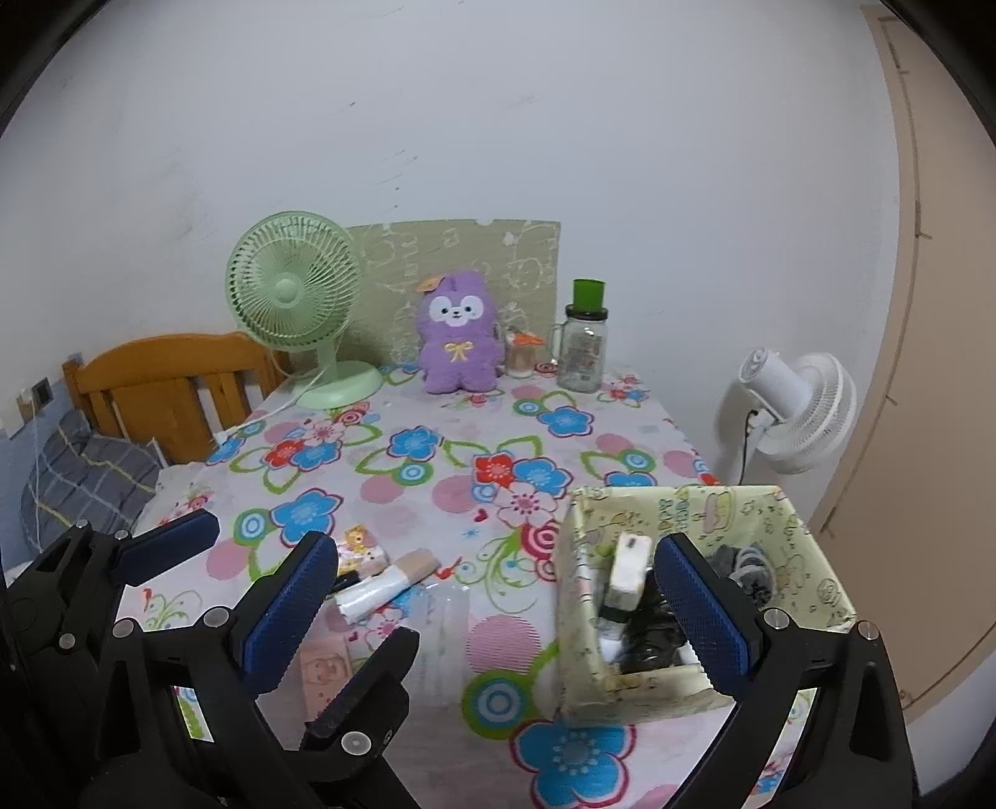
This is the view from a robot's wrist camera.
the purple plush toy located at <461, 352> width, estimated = 126 millimeters
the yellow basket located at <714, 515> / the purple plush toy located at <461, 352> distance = 455 millimeters
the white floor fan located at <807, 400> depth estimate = 597 millimeters
